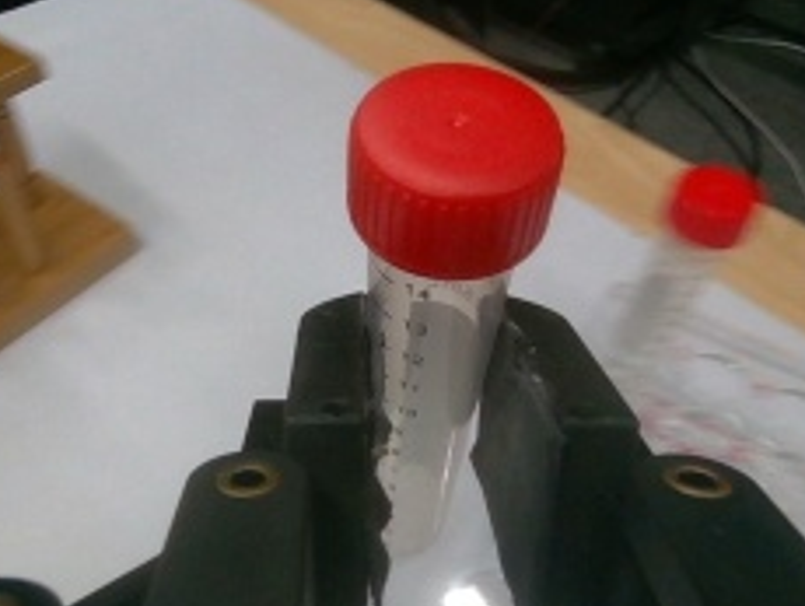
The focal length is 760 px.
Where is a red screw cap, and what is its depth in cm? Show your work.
Pixel: (715, 194)
Edges: (675, 187), (747, 223)
Size in pixels = √((747 - 675)² + (223 - 187)²) = 80 px
True size ≈ 1.8 cm
Distance from the camera = focal length × true size / size in pixels = 760 × 1.8 / 80 = 17.1 cm
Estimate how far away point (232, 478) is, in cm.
7.1
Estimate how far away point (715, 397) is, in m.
0.212
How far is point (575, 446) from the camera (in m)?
0.073
